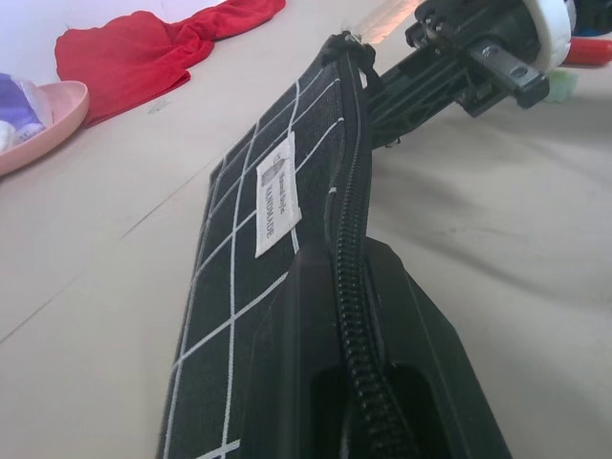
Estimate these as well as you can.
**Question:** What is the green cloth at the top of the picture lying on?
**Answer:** The cloth is red, not green, and it is lying on the pale tabletop.

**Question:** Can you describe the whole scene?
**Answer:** A dark fabric pouch with white grid lines and a black zipper fills the middle of the view, with the dark gripper at the bottom edge. Behind it on a pale surface are a crumpled red cloth and a pink dish holding something purple and white. A black mechanical device with a white part is at the upper right, near a few colourful items.

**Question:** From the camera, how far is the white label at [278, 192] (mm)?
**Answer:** 143 mm.

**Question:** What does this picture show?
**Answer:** A dark zippered pouch with a white grid pattern is held up close to the camera above a pale tabletop, with a red cloth and part of another robot arm or gripper behind it.

